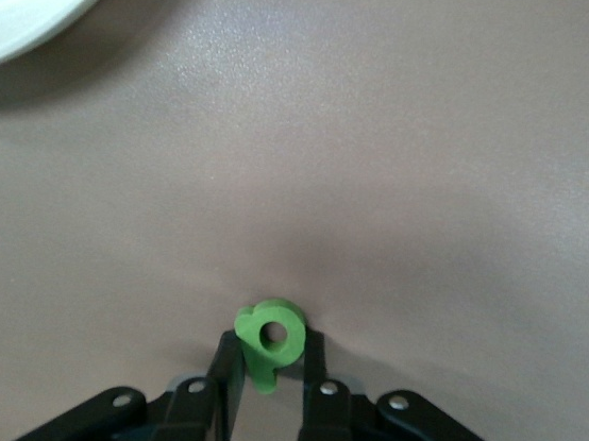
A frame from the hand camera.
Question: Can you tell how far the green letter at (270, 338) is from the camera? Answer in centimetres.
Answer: The camera is 15.7 centimetres from the green letter at (270, 338).

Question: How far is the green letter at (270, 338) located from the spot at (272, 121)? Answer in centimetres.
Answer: It comes to 8.1 centimetres.

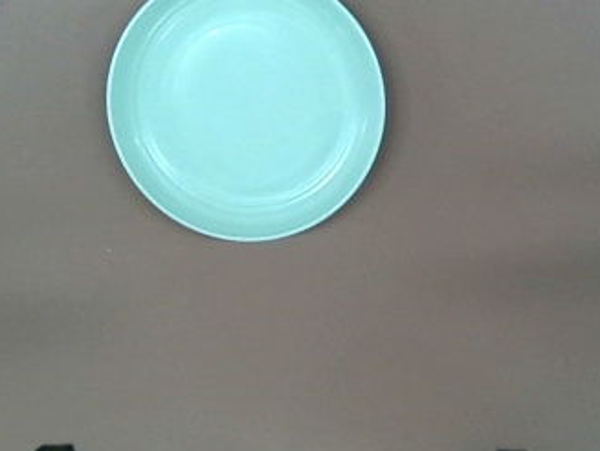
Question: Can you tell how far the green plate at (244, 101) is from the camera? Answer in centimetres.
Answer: The camera is 52.9 centimetres from the green plate at (244, 101).

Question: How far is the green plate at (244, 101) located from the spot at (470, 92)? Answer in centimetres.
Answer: It comes to 16.8 centimetres.

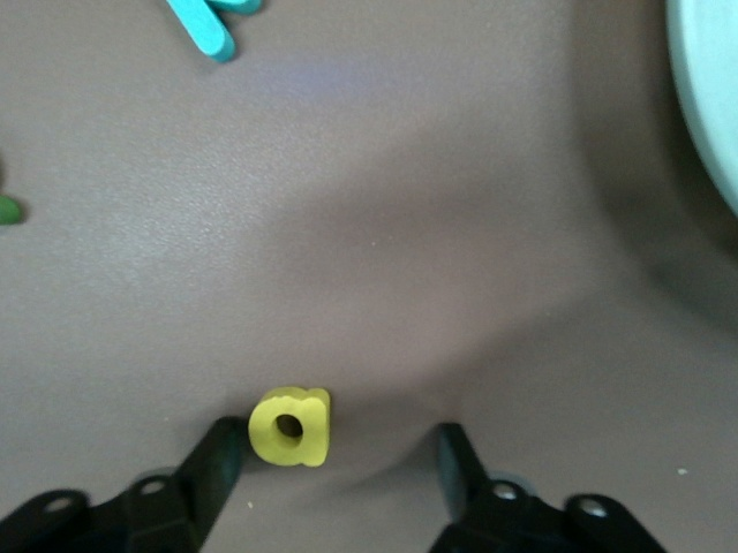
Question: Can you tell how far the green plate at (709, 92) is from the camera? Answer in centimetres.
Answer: The camera is 10.5 centimetres from the green plate at (709, 92).

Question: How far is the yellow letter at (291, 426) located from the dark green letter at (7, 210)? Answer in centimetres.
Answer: It comes to 11.0 centimetres.

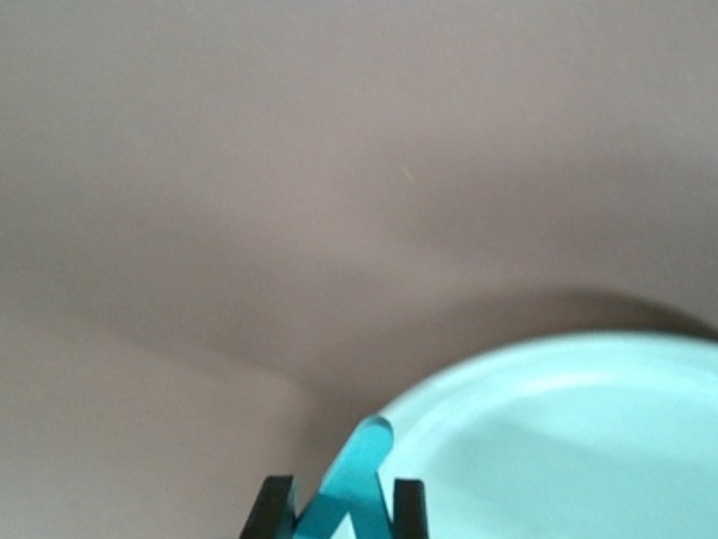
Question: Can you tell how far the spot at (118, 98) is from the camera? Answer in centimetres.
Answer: The camera is 21.1 centimetres from the spot at (118, 98).

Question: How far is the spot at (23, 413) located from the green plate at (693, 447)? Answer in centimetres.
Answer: It comes to 24.5 centimetres.

